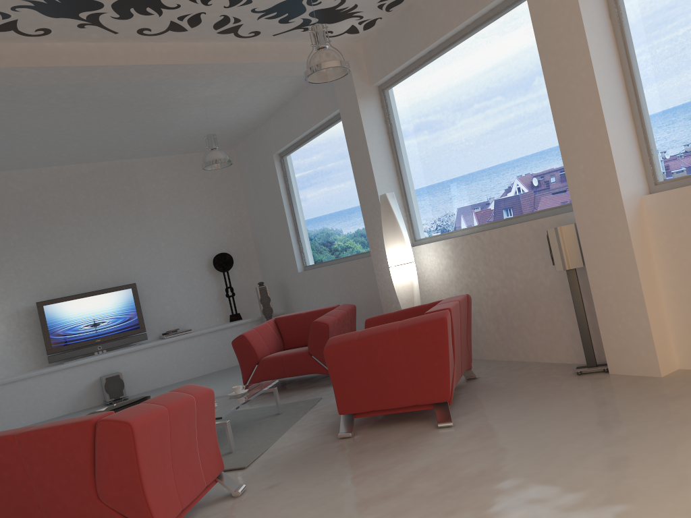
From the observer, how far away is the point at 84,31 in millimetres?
4911

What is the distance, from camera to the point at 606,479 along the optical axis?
104 inches

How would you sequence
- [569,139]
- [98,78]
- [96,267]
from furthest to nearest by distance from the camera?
1. [96,267]
2. [98,78]
3. [569,139]

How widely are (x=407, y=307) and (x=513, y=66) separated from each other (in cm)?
243

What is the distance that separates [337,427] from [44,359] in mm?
5840

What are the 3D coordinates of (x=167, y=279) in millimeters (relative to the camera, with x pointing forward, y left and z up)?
(9468, 2813, -326)

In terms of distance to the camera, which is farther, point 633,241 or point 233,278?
point 233,278

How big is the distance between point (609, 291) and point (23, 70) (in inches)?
193

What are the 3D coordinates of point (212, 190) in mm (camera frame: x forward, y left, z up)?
(9981, 2223, 1142)

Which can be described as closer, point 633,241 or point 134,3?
point 633,241

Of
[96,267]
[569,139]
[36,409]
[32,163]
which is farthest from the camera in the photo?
[96,267]

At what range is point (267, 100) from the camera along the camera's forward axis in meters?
7.87

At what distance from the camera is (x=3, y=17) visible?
14.5 ft

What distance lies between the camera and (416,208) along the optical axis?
6.42 meters

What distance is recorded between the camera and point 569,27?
4.08 metres

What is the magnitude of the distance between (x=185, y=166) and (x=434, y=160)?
17.1 ft

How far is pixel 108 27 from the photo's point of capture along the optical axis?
16.2 ft

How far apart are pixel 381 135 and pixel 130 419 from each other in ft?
14.9

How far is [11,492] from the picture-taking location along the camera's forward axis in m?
2.83

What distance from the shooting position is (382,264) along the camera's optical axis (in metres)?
6.57

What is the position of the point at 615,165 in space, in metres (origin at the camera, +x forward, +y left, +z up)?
(3.98, -1.80, 0.62)

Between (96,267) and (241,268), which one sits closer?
(96,267)

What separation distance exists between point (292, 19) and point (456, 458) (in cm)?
417
